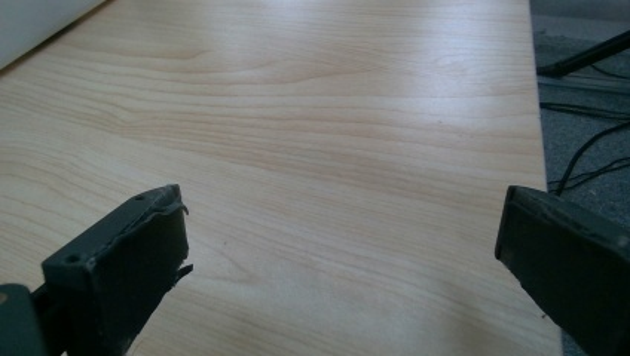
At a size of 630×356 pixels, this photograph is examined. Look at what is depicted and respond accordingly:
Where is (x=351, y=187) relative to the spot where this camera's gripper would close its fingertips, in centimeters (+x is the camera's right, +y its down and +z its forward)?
(0.7, -0.2, 2.6)

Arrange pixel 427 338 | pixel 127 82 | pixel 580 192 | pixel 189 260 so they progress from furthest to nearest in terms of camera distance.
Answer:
pixel 580 192 > pixel 127 82 > pixel 189 260 > pixel 427 338

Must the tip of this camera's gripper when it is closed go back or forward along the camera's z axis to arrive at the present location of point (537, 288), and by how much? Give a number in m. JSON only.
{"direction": "back", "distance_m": 0.035}

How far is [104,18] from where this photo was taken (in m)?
0.260

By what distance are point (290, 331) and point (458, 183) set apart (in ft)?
0.292

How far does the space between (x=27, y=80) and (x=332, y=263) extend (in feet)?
0.777

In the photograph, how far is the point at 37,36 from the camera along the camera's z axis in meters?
0.230

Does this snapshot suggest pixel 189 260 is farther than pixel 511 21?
No

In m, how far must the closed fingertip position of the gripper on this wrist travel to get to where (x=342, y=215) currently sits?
0.020

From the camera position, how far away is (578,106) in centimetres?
105.1

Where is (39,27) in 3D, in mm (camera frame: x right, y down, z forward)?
(-197, -108, 231)

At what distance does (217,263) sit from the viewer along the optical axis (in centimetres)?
12.2

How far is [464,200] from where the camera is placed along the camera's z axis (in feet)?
0.427

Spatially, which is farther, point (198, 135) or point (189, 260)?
point (198, 135)

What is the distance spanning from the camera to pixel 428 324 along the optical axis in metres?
0.103

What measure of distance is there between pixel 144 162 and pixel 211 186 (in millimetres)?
41

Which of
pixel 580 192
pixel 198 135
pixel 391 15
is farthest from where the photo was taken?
pixel 580 192

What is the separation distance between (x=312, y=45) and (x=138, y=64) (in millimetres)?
116

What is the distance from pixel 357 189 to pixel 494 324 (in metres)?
0.067

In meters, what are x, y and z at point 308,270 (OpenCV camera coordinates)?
(-0.002, 0.034, 0.117)

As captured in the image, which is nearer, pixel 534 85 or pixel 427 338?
pixel 427 338

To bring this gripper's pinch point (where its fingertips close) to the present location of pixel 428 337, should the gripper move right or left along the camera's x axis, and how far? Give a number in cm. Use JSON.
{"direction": "right", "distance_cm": 2.7}

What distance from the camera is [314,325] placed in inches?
4.16

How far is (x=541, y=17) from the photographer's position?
4.497 feet

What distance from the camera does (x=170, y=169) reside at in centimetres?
15.3

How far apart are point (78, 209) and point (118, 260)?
4.18 inches

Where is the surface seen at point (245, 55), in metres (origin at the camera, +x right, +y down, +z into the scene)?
(-0.044, -0.079, 0.209)
